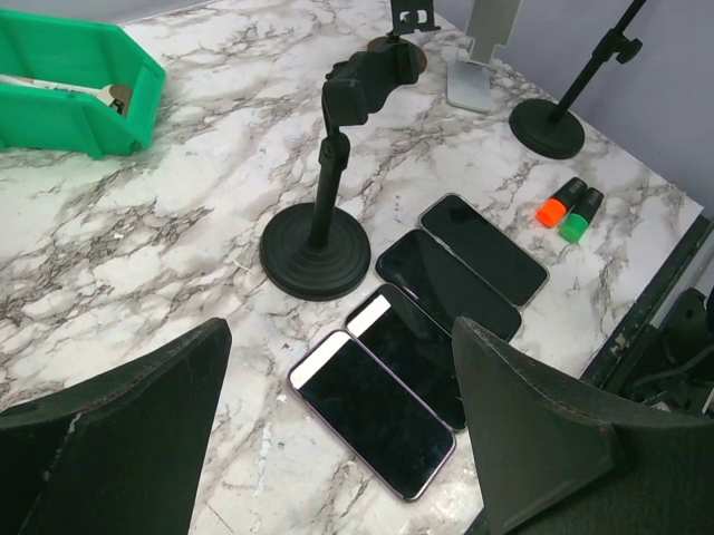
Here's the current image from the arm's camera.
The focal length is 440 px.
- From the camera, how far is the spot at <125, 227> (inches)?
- 16.6 in
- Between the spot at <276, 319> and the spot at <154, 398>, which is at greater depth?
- the spot at <276, 319>
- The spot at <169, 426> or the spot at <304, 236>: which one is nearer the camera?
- the spot at <169, 426>
